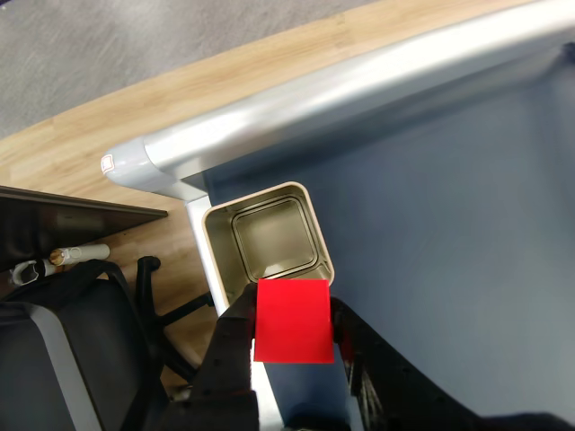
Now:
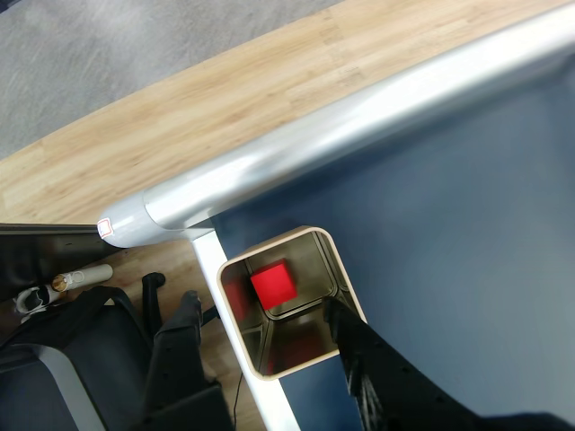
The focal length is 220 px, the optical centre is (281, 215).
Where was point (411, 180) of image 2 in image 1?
[395, 162]
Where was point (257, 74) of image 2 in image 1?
[267, 70]
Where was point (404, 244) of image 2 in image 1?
[384, 222]
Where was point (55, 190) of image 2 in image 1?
[61, 168]
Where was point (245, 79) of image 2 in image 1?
[255, 75]
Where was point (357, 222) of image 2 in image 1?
[341, 197]
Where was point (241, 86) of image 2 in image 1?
[250, 81]
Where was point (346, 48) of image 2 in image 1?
[355, 53]
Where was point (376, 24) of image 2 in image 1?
[387, 32]
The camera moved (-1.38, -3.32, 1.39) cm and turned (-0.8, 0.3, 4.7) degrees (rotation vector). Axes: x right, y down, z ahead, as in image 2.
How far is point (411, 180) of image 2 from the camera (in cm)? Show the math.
In image 1: (395, 162)
Lens distortion: small
Corrected for the turn = (395, 162) rotated by (0.8, -0.3, -4.7) degrees = (389, 150)
Disparity in y = 150 - 180 = -30 px
Pixels from centre = 150 - 215 = -65 px
Depth = (focal length · move down - pixels from centre · move ahead) / disparity = (220 · (-3.32) - (-65) · 1.39) / (-30) = (-730.4 - (-90.35)) / (-30) = -640.05 / (-30) = 21.3 cm
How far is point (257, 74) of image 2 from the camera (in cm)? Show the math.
In image 1: (267, 70)
Lens distortion: small
Corrected for the turn = (267, 70) rotated by (0.8, -0.3, -4.7) degrees = (254, 67)
Disparity in y = 67 - 74 = -7 px, too small to triangulate
Estimated depth ≈ 85.0 cm
